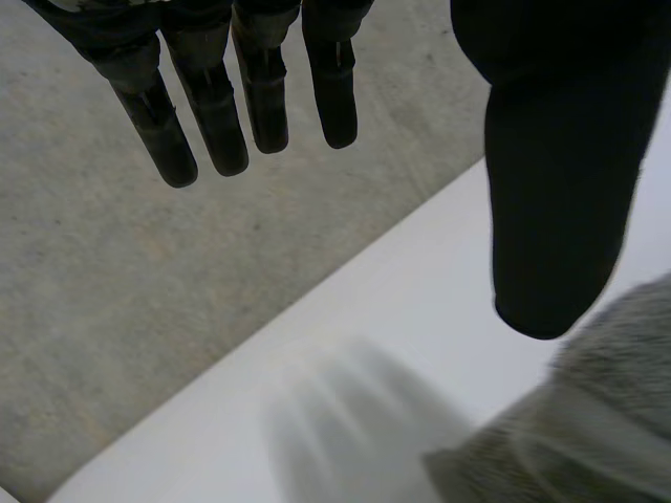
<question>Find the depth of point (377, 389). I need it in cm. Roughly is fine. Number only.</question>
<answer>28</answer>
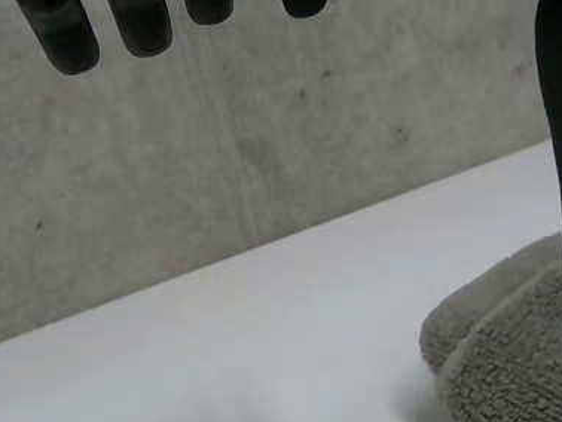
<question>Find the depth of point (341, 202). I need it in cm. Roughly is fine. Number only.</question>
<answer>71</answer>
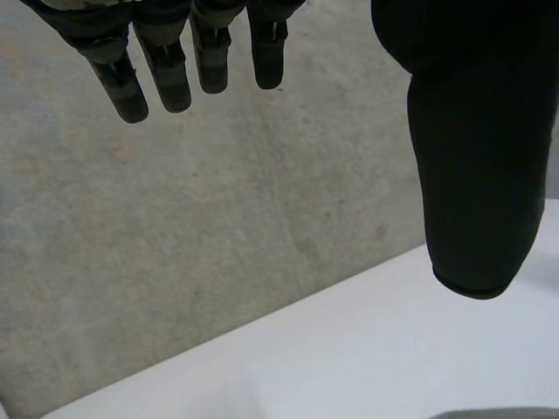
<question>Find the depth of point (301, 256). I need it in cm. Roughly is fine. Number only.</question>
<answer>73</answer>
